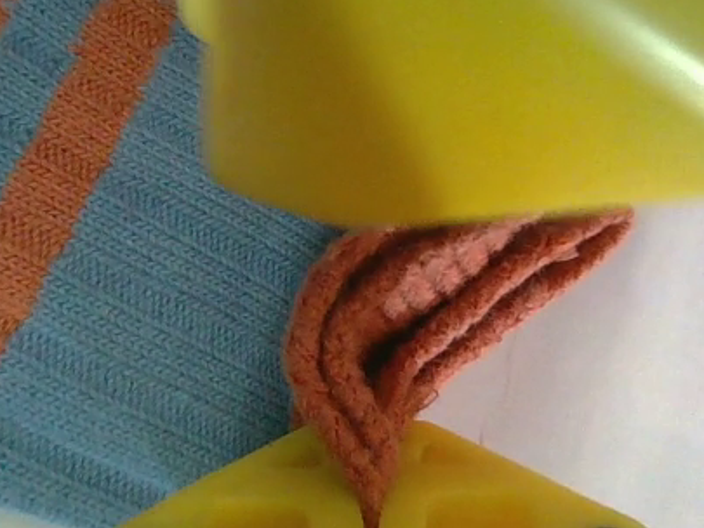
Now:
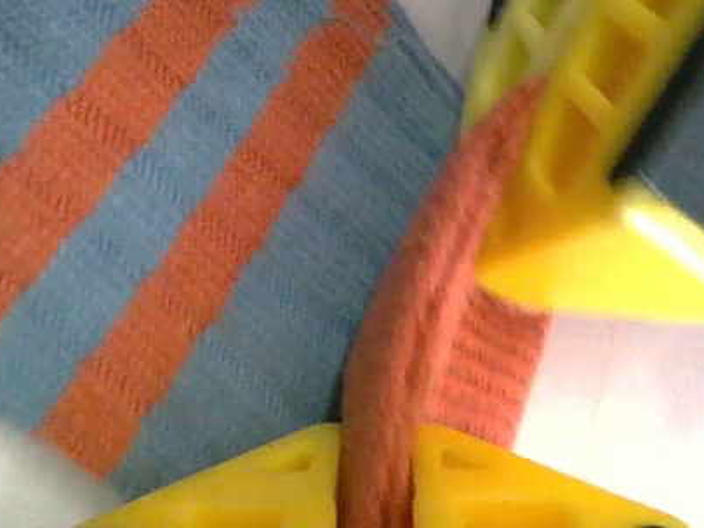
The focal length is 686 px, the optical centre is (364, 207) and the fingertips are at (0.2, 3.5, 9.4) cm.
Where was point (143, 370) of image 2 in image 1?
out of view
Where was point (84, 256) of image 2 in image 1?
out of view
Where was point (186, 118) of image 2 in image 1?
out of view
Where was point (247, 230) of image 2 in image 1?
[52, 222]
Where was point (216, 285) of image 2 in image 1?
[24, 282]
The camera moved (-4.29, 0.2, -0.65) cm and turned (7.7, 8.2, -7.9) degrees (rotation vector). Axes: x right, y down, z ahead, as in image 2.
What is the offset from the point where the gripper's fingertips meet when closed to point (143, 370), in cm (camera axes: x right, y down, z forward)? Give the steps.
Same point in image 1: out of view, so can't triangulate
Depth: about 8.7 cm
Right of the camera = (x - centre x) * depth / focal length = (143 - 364) * 8.7 / 686 = -2.8 cm
Down from the camera = (y - centre y) * depth / focal length = (370 - 207) * 8.7 / 686 = 2.1 cm
Offset = (right, down, depth) - fingertips = (-2.8, 2.1, 8.7) - (0.2, 3.5, 9.4) = (-3.0, -1.4, -0.7) cm
Is that point where the fingertips would close? maybe
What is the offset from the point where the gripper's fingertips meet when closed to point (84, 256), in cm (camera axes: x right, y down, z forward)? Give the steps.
Same point in image 1: out of view, so can't triangulate
Depth: about 8.5 cm
Right of the camera = (x - centre x) * depth / focal length = (84 - 364) * 8.5 / 686 = -3.5 cm
Down from the camera = (y - centre y) * depth / focal length = (256 - 207) * 8.5 / 686 = 0.6 cm
Offset = (right, down, depth) - fingertips = (-3.5, 0.6, 8.5) - (0.2, 3.5, 9.4) = (-3.7, -2.9, -0.9) cm
Is that point where the fingertips would close? no
